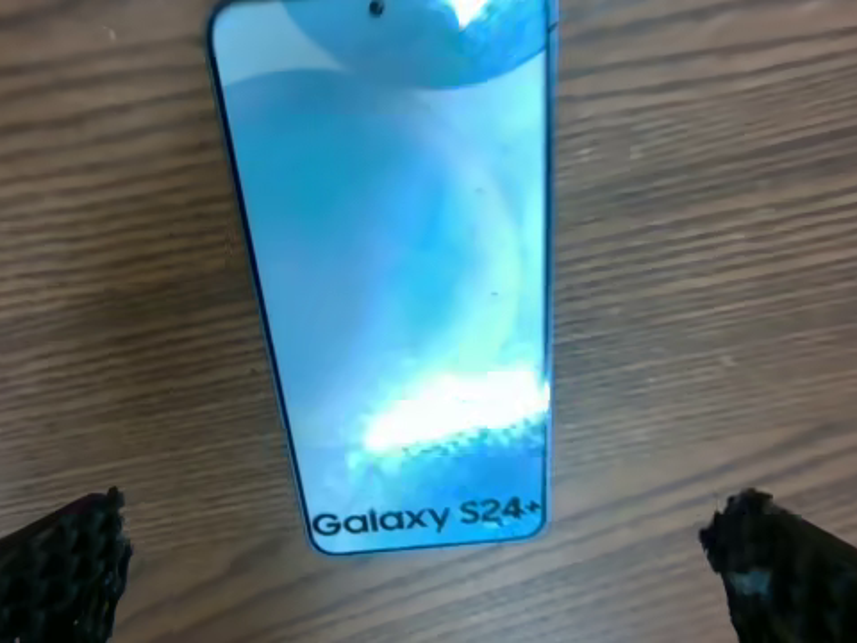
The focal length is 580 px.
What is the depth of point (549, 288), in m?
0.150
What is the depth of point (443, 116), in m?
0.131
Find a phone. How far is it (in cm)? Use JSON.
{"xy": [384, 95], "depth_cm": 12.9}
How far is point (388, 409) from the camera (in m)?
0.161
